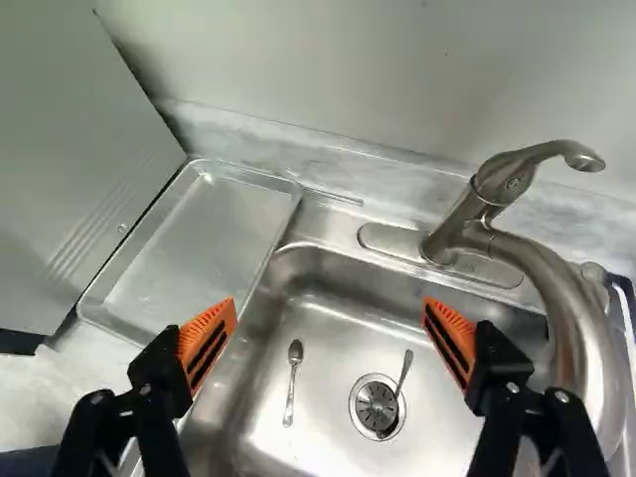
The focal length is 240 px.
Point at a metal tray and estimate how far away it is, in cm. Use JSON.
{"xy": [200, 248], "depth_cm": 38.5}
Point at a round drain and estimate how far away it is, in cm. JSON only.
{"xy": [374, 409], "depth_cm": 46.4}
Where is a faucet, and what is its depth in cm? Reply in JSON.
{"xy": [583, 365], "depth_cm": 13.6}
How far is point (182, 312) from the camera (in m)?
0.34
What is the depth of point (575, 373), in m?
0.14
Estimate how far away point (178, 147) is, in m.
0.41
